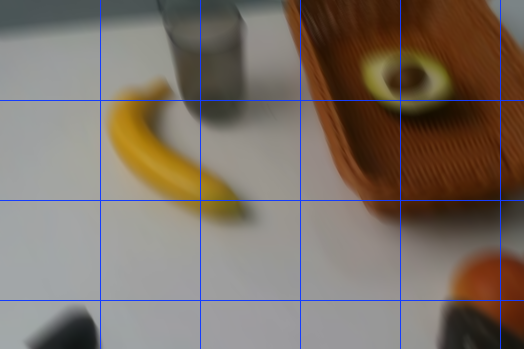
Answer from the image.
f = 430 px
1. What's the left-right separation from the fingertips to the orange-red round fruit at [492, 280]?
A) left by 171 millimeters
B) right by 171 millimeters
B
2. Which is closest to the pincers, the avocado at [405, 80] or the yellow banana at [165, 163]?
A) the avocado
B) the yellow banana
B
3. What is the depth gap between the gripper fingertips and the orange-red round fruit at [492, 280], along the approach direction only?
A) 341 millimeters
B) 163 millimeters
B
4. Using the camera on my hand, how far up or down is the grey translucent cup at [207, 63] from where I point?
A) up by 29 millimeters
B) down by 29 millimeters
A
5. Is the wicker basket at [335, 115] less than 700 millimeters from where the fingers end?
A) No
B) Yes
B
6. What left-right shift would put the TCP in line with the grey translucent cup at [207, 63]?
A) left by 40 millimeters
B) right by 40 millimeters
A
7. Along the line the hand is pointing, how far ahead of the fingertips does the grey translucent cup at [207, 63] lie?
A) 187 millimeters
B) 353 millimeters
B
